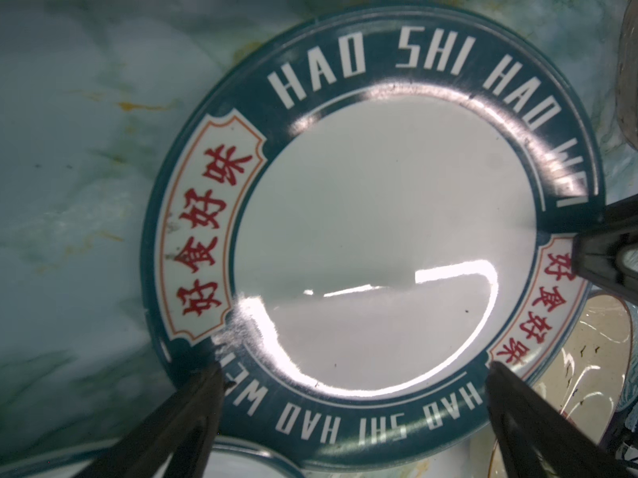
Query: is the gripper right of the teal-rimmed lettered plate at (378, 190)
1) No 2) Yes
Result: 1) No
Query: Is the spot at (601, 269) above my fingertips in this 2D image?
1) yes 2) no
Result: 1) yes
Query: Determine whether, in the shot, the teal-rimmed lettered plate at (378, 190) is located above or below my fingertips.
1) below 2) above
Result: 2) above
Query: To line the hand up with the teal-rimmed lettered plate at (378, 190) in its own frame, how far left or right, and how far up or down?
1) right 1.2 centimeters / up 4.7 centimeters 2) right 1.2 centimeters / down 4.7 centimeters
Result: 1) right 1.2 centimeters / up 4.7 centimeters
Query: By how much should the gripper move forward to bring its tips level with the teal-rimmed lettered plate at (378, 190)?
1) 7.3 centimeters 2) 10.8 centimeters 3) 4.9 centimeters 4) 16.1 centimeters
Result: 3) 4.9 centimeters
